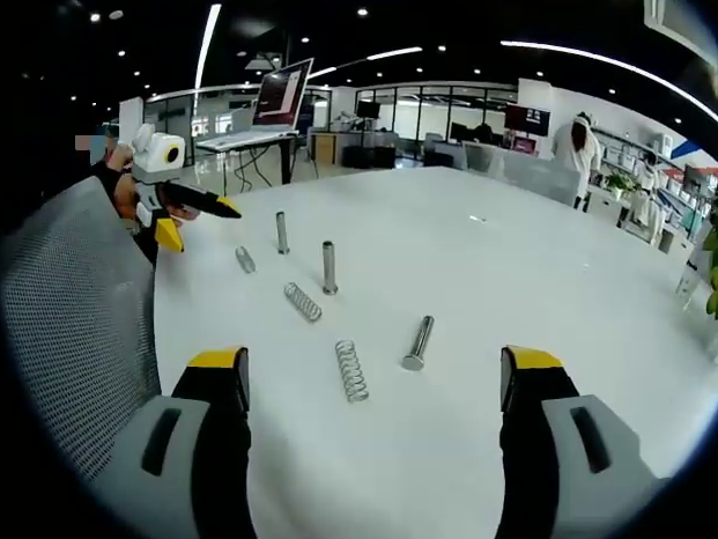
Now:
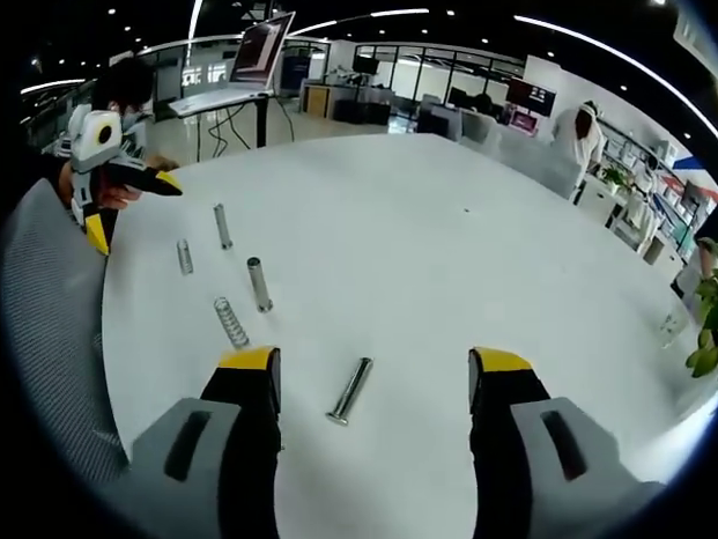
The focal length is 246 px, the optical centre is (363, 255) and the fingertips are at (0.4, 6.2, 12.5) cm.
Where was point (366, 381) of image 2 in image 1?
[430, 333]
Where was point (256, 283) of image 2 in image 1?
[327, 266]
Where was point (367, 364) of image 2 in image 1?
[429, 321]
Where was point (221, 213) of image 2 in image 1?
[282, 219]
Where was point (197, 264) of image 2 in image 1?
[258, 264]
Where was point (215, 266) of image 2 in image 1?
[276, 266]
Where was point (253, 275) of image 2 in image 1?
[326, 257]
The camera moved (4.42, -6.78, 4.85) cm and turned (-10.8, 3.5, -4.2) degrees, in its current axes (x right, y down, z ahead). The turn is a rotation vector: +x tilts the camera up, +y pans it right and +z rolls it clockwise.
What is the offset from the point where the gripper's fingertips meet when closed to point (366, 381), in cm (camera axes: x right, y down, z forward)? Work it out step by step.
Same point in image 1: (430, 333)
Lens distortion: small
Without the rotation = (430, 333) rotated by (10.8, -3.5, 4.2) degrees = (408, 287)
Parallax in y = 287 − 381 = -94 px
Pixels from centre = 287 − 255 = 32 px
Depth = (focal length × move down − pixels from centre × move ahead) ÷ parallax = (246 × (-6.78) − 32 × 4.85) ÷ (-94) = (-1667.88 − 155.2) ÷ (-94) = -1823.08 ÷ (-94) = 19.4 cm
Right of the camera ≈ 0.3 cm
Down from the camera ≈ 11.1 cm
Offset = (right, down, depth) − fingertips = (0.3, 11.1, 19.4) − (0.4, 6.2, 12.5) = (-0.1, 4.9, 6.9) cm
Between the fingers? no
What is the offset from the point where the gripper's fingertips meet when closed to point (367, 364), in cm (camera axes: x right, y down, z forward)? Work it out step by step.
Same point in image 1: (429, 321)
Lens distortion: small
Without the rotation = (429, 321) rotated by (10.8, -3.5, 4.2) degrees = (408, 276)
Parallax in y = 276 − 364 = -88 px
Pixels from centre = 276 − 255 = 21 px
Depth = (focal length × move down − pixels from centre × move ahead) ÷ parallax = (246 × (-6.78) − 21 × 4.85) ÷ (-88) = (-1667.88 − 101.85) ÷ (-88) = -1769.73 ÷ (-88) = 20.1 cm
Right of the camera ≈ 0.3 cm
Down from the camera ≈ 9.7 cm
Offset = (right, down, depth) − fingertips = (0.3, 9.7, 20.1) − (0.4, 6.2, 12.5) = (-0.1, 3.5, 7.6) cm
Between the fingers? no
